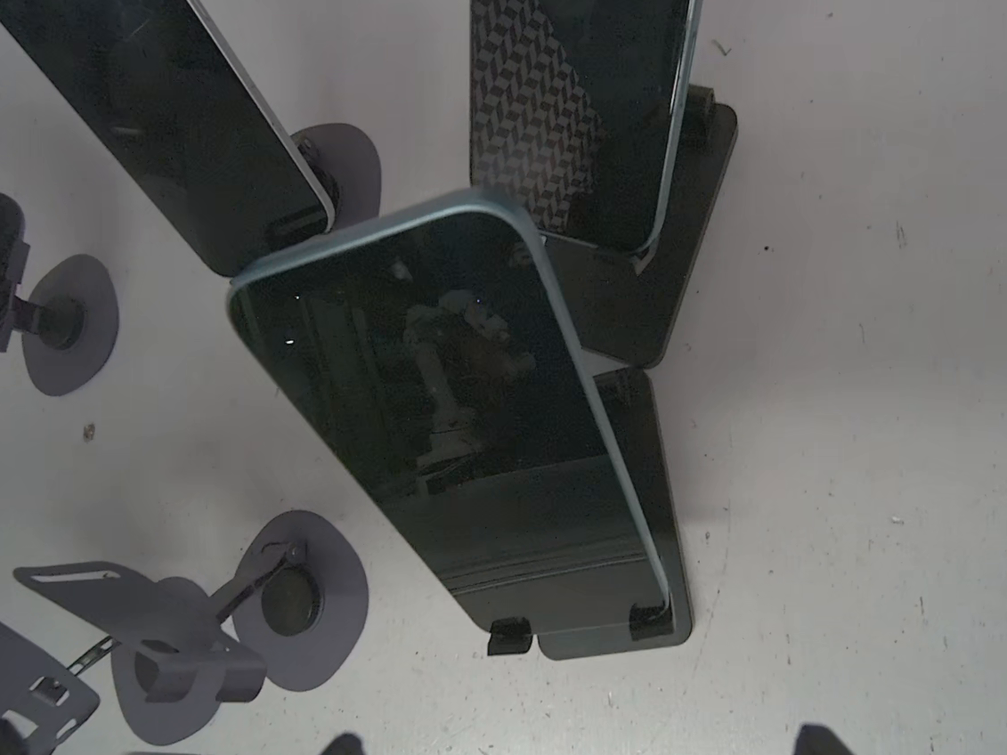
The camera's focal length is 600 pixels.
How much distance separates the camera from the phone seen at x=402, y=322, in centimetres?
About 13.2 cm.
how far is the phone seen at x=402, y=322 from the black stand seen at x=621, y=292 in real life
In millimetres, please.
About 161 mm.
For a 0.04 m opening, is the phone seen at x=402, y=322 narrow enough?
No.
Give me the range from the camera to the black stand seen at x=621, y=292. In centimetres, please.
About 27.3 cm.
